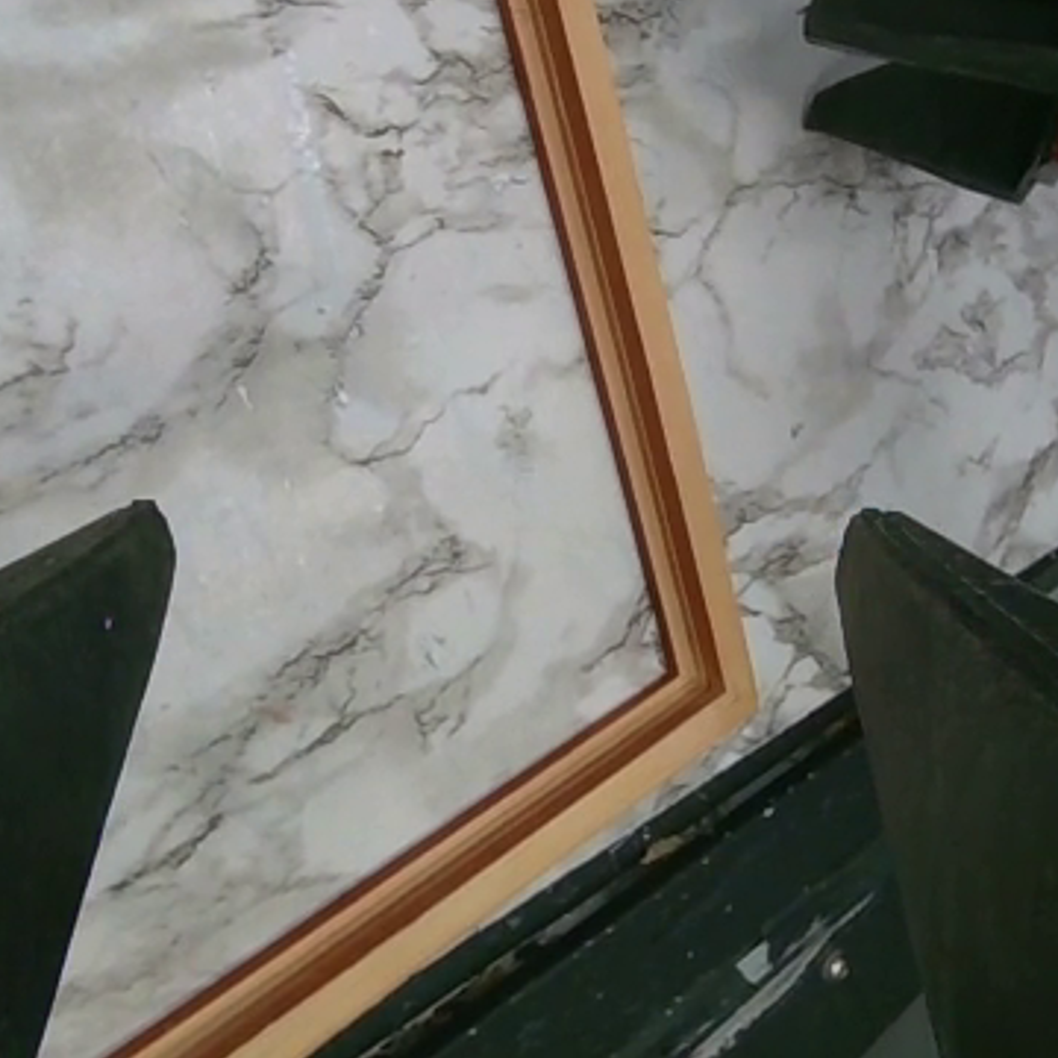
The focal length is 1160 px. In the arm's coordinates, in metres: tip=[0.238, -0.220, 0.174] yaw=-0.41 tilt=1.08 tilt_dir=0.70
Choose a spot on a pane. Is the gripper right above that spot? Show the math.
Pane: pixel (74, 160)
Where the gripper would land: (103, 495)
Error right in the picture: about -0.008 m
Error up in the picture: about 0.078 m
Picture right, in the arm's axes = (cos(yaw), sin(yaw)) = (cos(-0.41), sin(-0.41)) = (0.917, -0.399)
Picture up, in the arm's axes = (-sin(yaw), cos(yaw)) = (0.399, 0.917)
Move = error right * picture right + error up * picture up = -0.008 * (0.917, -0.399) + 0.078 * (0.399, 0.917) = (0.024, 0.075) m
New position = tip + move = (0.238, -0.220) + (0.024, 0.075) = (0.262, -0.145) m
Length of the move = sqrt(0.024^2 + 0.075^2) = 0.079 m
Lined up (within 0.02 m)? 0.079 >= 0.02, so no
